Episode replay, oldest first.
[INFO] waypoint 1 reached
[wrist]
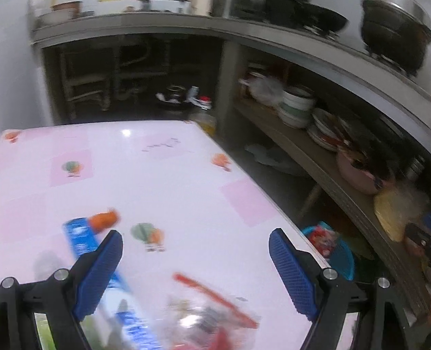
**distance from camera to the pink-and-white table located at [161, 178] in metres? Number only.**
0.362

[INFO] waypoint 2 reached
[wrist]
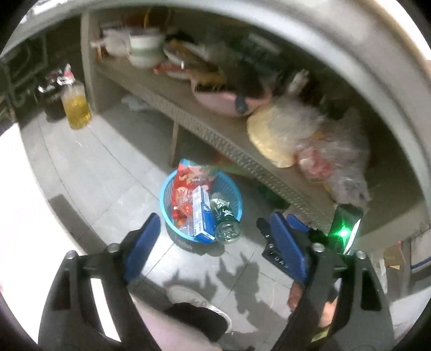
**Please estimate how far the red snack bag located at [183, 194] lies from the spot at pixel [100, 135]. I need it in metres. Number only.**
0.637

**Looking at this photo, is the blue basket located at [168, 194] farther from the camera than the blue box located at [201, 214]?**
yep

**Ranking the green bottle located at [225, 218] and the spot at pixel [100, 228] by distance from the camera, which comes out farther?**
spot at pixel [100, 228]

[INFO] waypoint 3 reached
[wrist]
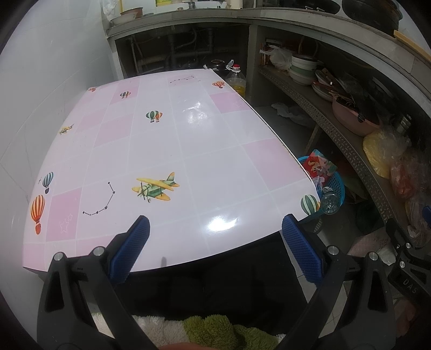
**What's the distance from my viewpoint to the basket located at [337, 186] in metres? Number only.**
0.548

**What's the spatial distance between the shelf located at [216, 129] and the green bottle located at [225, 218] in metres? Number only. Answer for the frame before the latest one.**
0.239

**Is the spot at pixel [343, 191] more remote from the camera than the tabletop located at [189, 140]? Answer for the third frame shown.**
yep

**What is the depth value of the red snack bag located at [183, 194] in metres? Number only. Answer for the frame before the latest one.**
0.537

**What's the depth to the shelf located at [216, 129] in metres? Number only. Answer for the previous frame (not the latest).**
0.449

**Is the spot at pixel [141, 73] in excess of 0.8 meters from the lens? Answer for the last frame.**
yep

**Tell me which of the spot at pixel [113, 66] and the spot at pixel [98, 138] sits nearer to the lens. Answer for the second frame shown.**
spot at pixel [113, 66]

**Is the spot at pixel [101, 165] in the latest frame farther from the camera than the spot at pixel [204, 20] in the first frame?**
nope

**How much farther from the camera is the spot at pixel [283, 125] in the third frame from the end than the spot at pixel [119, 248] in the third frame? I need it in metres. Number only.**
0.832

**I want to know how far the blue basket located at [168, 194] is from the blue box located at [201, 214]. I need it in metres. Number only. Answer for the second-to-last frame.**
0.139

